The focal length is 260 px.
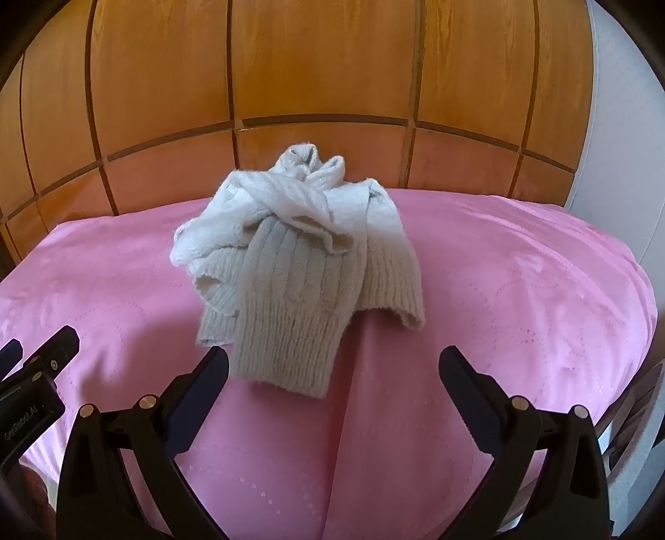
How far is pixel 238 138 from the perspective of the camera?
429 mm

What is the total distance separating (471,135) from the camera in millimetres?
481

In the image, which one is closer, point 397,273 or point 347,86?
point 397,273

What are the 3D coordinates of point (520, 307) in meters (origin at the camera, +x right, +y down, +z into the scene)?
(0.233, 0.038, 0.251)

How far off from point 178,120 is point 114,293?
1.161 ft

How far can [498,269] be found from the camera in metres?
0.31

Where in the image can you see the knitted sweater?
(299, 266)

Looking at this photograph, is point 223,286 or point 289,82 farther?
point 289,82

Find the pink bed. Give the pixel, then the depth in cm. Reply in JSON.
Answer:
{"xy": [520, 299], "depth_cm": 26.1}

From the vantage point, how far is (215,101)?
0.37 meters

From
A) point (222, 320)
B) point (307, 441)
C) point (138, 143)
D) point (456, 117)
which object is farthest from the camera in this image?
point (456, 117)

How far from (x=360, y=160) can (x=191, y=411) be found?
1.753ft

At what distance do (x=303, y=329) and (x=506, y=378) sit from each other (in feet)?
0.65

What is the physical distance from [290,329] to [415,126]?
50.4cm

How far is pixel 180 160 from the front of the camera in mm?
426

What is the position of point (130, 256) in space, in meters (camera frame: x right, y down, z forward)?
(-0.330, -0.034, 0.319)

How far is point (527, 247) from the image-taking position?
0.36m

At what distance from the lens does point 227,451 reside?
145mm

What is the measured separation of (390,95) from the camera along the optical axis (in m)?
0.42
